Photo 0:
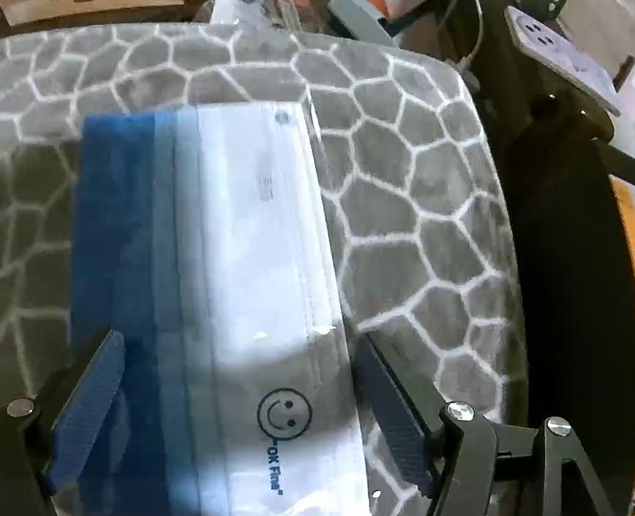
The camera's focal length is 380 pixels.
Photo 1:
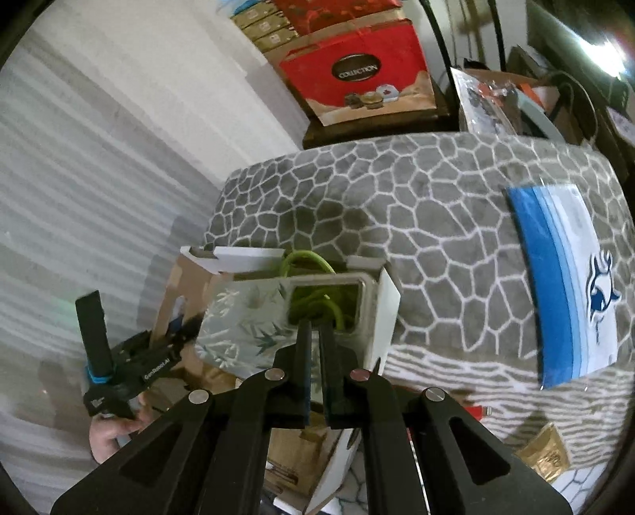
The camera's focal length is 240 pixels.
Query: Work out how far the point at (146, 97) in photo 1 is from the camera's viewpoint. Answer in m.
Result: 0.266
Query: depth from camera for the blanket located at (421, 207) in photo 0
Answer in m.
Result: 0.155
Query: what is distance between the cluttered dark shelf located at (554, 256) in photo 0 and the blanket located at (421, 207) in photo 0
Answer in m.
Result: 0.069
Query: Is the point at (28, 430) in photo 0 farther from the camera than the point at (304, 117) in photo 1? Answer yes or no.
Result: no
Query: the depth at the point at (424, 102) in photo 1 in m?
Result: 0.463
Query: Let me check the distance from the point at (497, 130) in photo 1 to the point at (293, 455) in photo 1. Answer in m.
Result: 0.625
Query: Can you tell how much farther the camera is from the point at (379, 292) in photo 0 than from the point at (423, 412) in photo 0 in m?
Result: 0.056
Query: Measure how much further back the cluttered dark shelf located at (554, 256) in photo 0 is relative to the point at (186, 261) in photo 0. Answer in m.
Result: 0.027
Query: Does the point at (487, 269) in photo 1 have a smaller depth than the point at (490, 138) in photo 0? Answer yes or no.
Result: yes
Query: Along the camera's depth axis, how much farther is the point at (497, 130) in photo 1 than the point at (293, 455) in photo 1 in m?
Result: 0.232
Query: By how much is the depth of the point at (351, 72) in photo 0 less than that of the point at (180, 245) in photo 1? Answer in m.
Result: 0.341
